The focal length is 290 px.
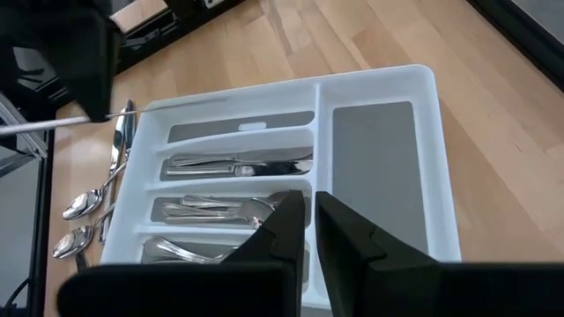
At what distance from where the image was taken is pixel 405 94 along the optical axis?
342 millimetres

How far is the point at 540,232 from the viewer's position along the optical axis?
26.2 cm

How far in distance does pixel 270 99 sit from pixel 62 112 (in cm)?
47.0

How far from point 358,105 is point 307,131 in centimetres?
8.3

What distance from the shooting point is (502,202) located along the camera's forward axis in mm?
279

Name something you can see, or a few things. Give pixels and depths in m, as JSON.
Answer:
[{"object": "knife", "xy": [236, 166], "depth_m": 0.384}]

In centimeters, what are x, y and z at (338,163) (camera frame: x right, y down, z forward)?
(7.0, 0.5, 34.7)

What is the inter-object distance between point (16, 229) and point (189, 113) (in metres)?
0.374

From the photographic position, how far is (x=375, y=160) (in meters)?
0.334

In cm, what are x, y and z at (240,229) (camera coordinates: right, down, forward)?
(-4.7, 8.1, 33.3)

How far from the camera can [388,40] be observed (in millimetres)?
388

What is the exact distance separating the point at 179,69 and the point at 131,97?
104 millimetres

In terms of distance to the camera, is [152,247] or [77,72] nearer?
[77,72]

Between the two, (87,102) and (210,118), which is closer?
(87,102)

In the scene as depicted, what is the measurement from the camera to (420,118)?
0.331 m

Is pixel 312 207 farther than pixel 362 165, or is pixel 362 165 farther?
pixel 362 165

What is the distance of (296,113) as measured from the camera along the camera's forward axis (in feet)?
1.280

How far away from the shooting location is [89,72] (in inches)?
8.28
